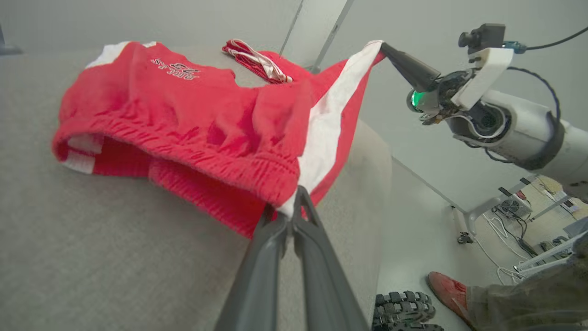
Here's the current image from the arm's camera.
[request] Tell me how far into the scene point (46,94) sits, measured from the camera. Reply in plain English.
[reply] About 0.212 m from the camera.
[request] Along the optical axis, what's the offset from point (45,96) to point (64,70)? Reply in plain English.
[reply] by 0.044 m
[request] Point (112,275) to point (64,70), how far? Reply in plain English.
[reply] Around 0.271 m.
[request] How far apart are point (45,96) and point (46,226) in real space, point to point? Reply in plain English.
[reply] Around 0.157 m.
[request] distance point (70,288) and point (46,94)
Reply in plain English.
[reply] It's about 0.209 m.
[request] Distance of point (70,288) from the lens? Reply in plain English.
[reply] Estimated at 0.124 m.
